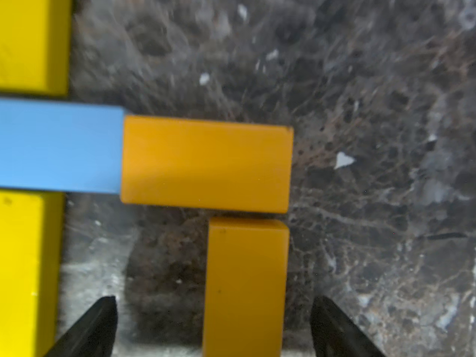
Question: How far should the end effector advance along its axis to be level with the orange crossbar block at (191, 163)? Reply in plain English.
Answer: 1.8 cm or so.

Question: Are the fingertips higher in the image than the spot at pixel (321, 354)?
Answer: Yes.

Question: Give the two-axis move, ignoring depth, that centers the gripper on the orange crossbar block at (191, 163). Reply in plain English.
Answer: You'd go 0.8 cm left and 4.7 cm up.

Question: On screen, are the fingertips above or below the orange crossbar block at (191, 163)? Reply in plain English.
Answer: In the 2D image, the fingertips are below the orange crossbar block at (191, 163).

